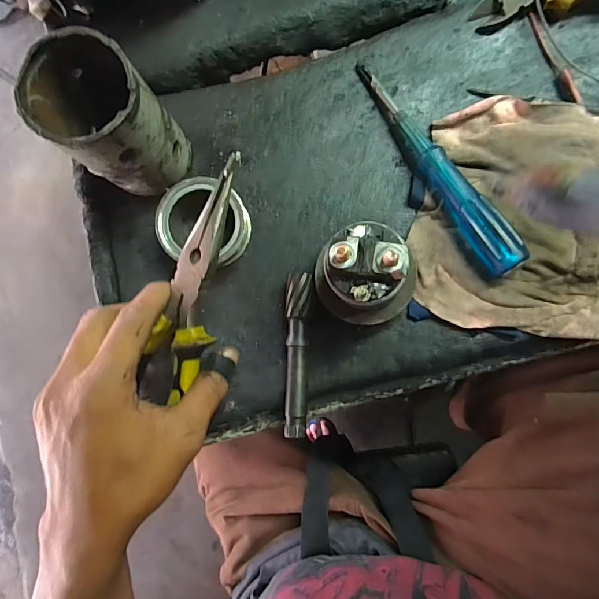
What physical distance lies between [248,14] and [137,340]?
27.6cm

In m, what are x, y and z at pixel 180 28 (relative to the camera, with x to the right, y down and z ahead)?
(-0.097, -0.223, 0.337)

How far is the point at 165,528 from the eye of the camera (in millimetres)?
1237

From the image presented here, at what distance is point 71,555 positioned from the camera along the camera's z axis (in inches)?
9.43

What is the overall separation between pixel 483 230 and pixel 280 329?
0.16 metres

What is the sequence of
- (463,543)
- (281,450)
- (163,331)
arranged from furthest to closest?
(281,450), (463,543), (163,331)

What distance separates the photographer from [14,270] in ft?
4.58

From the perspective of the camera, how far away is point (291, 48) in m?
0.35

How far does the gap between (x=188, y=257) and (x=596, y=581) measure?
383 mm

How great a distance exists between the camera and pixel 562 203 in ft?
0.49

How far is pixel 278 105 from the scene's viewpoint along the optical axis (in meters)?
0.33

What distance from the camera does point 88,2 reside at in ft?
1.10

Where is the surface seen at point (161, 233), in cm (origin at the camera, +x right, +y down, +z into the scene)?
(-9.9, -4.8, 30.2)

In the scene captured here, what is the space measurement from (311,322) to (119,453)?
14.6 cm

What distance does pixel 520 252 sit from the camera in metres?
0.27

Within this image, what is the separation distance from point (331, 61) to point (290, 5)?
0.187 ft

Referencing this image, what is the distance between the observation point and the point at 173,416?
0.25 meters

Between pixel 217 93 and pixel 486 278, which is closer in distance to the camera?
pixel 486 278

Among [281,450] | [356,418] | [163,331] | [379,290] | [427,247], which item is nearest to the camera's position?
[379,290]

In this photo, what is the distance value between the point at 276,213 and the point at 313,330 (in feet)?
0.32

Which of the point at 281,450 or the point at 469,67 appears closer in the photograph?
the point at 469,67

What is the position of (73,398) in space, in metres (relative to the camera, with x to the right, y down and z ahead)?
(-0.120, 0.052, 0.228)

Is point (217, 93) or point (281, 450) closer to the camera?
point (217, 93)
